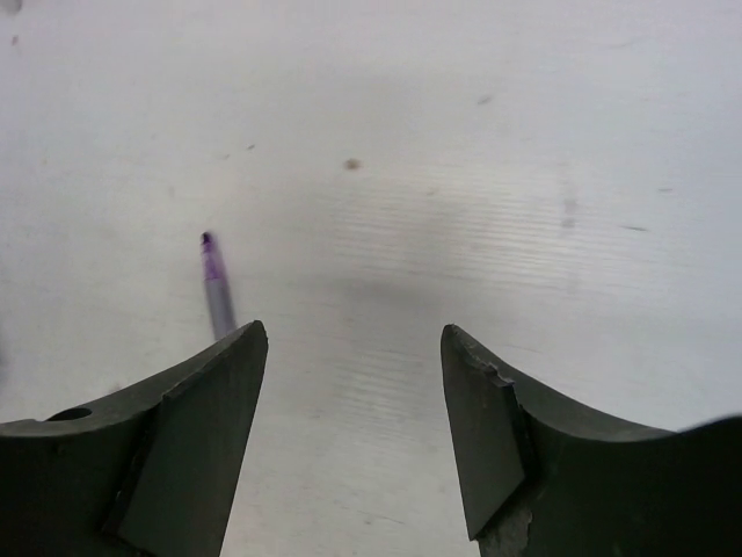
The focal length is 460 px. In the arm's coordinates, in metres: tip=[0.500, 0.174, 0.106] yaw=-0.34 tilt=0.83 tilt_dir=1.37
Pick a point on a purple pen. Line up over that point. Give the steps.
Purple pen: at (215, 277)
Going straight down, the gripper lands at: (385, 306)
Error right in the image ≈ -0.091 m
Error up in the image ≈ 0.014 m
Image right, in the arm's axes = (cos(yaw), sin(yaw)) = (cos(-0.34), sin(-0.34)) = (0.943, -0.333)
Image up, in the arm's axes = (-sin(yaw), cos(yaw)) = (0.333, 0.943)
Move = error right × image right + error up × image up = -0.091 × (0.943, -0.333) + 0.014 × (0.333, 0.943) = (-0.081, 0.044) m
Goal = tip + move = (0.500, 0.174) + (-0.081, 0.044) = (0.419, 0.218) m
Distance to move = √((-0.081)² + 0.044²) = 0.092 m
Already lined up (within 0.02 m)? 0.092 ≥ 0.02, so no
